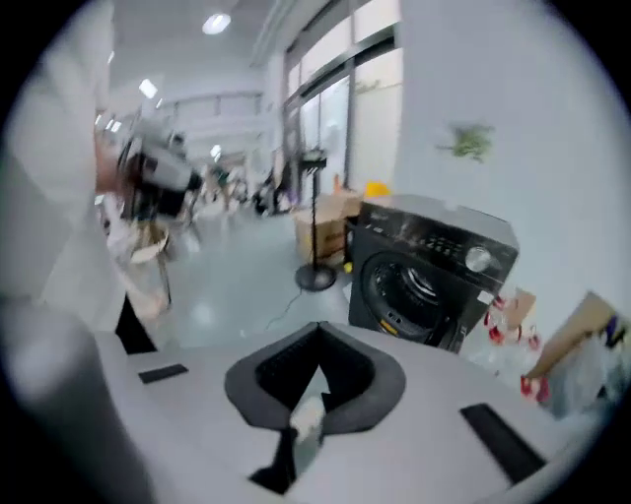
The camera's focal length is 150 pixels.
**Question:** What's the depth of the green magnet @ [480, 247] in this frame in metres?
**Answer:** no green magnet in view

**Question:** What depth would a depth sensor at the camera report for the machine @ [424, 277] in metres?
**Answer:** 0.43 metres

